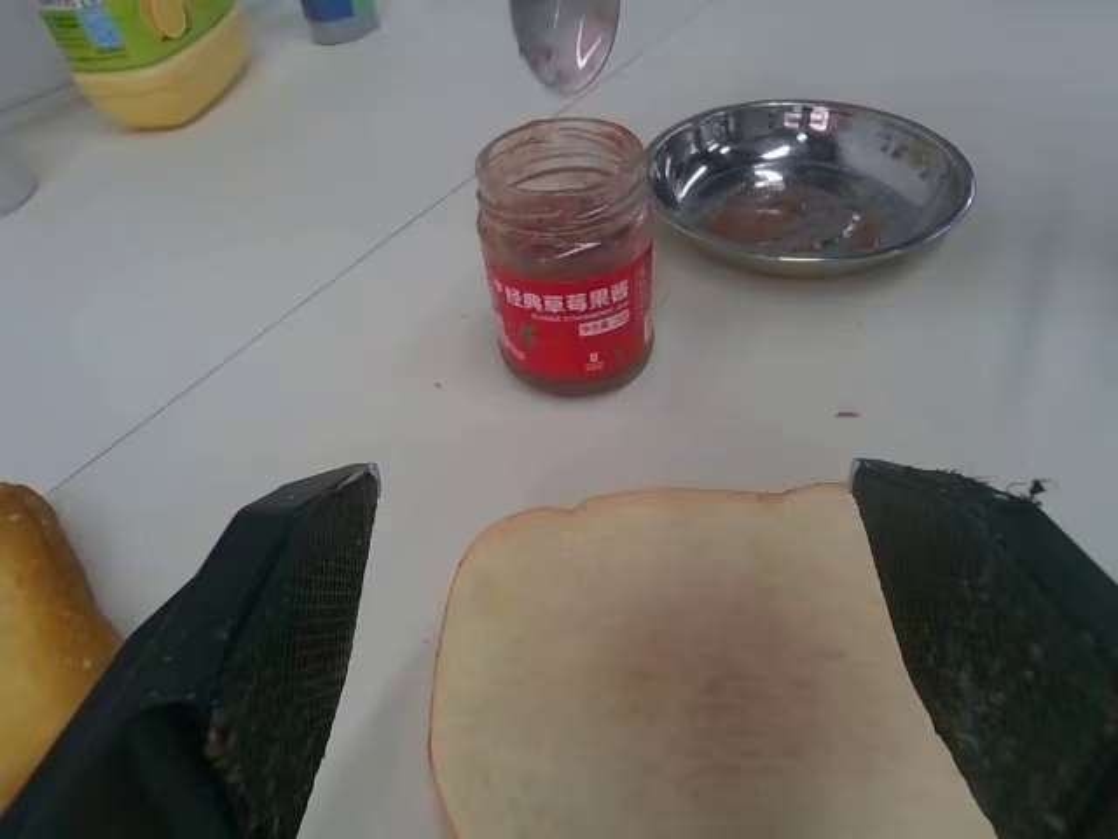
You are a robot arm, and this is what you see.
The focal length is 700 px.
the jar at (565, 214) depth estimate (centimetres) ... 19.6
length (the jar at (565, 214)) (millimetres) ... 89
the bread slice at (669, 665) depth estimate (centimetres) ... 16.4
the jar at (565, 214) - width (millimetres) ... 52
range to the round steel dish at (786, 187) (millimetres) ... 328
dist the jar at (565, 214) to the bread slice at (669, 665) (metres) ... 0.123
